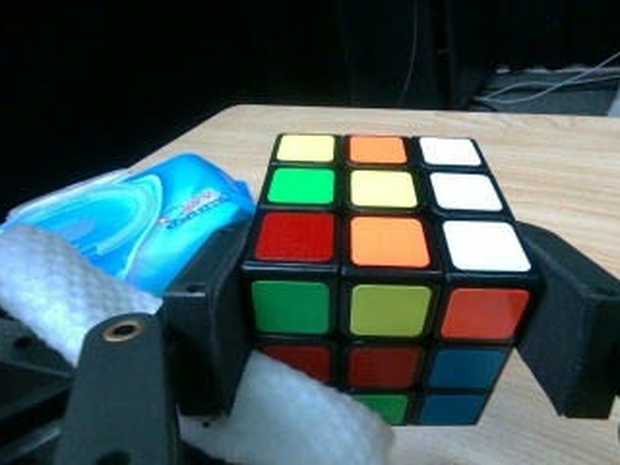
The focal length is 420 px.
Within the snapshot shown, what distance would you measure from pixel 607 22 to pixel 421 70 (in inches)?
33.55

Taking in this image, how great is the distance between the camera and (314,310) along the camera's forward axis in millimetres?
82

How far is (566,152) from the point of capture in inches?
12.13

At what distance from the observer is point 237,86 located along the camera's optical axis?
1293mm

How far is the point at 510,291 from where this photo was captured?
77 millimetres

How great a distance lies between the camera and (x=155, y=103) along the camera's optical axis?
1.079 m

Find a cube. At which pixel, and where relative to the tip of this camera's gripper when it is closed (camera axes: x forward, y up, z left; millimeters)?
(382, 262), offset (-33, 1, 2)

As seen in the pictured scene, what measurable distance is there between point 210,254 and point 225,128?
0.490m

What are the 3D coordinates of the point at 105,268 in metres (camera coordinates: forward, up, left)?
(0.232, -0.019, 0.109)

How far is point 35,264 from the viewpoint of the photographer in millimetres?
91

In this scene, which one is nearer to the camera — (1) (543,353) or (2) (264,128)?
(1) (543,353)

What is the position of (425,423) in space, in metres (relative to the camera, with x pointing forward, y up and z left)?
(0.102, -0.047, -0.029)

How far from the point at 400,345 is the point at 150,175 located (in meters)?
0.260

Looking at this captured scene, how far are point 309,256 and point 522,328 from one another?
4.6 cm

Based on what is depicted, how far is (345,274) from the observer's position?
0.253 ft

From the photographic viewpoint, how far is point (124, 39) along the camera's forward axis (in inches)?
38.67

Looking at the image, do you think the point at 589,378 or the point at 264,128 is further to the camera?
the point at 264,128
